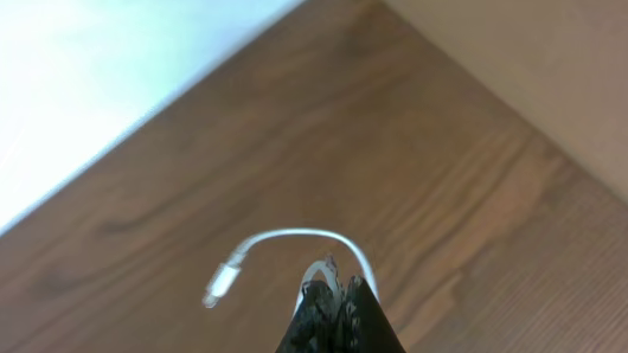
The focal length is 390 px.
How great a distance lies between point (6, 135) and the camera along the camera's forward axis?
0.336 m

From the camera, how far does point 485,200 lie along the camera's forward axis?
347 millimetres

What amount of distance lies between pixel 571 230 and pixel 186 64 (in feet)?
1.350

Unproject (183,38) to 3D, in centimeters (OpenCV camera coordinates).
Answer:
(-13.1, -13.8, 38.9)

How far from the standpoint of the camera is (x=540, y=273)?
324 mm

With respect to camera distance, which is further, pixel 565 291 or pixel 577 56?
pixel 565 291

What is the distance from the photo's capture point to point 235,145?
15.38 inches

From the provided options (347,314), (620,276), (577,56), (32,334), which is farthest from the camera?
(32,334)

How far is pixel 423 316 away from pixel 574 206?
0.170 m

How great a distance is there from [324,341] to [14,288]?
16.63 inches

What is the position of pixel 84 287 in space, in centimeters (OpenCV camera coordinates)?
(-21.3, 10.3, 36.5)

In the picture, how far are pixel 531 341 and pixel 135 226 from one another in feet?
1.212

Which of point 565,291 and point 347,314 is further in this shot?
point 565,291

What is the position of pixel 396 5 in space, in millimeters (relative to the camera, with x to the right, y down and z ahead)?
(89, -184, 408)

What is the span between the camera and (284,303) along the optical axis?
0.341 metres

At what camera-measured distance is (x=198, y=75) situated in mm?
420

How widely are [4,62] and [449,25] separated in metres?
0.373

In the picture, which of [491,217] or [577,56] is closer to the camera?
[577,56]

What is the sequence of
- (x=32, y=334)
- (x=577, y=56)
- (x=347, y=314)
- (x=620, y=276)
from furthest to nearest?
(x=32, y=334) → (x=620, y=276) → (x=577, y=56) → (x=347, y=314)

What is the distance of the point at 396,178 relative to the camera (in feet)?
1.191

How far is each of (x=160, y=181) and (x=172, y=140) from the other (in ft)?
0.146

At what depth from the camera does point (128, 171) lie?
15.55 inches

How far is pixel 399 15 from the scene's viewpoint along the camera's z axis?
0.415 meters
